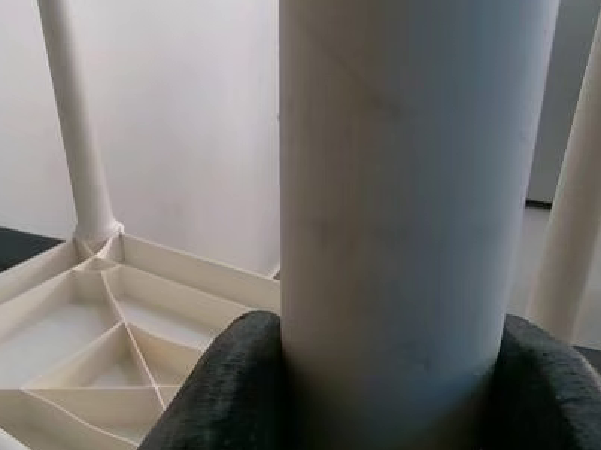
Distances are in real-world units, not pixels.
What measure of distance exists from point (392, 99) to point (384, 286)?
2.1 centimetres

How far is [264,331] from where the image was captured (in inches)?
3.42

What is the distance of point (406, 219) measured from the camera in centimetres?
6.6

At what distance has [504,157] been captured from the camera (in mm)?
66

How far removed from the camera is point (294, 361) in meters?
0.080

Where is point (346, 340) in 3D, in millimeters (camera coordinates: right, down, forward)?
(6, 14, 72)

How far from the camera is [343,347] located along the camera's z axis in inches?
2.87

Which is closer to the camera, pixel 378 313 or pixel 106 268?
pixel 378 313

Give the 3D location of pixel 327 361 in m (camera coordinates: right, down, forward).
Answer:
(0.003, 0.017, 0.075)

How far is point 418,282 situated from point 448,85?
2.2cm

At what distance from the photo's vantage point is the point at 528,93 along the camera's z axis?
66 mm

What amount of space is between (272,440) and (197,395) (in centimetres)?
1.0

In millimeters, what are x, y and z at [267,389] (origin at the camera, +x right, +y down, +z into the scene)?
(-4, 21, 76)

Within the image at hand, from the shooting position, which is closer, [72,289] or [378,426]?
[378,426]

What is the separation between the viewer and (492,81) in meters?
0.063

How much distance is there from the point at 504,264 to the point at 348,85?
2.8 cm

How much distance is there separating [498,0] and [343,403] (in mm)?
49

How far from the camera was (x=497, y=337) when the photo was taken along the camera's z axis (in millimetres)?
77

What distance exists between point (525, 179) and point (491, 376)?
0.026 meters

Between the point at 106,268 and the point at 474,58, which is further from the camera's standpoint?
the point at 106,268

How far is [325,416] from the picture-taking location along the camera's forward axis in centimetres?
7.8
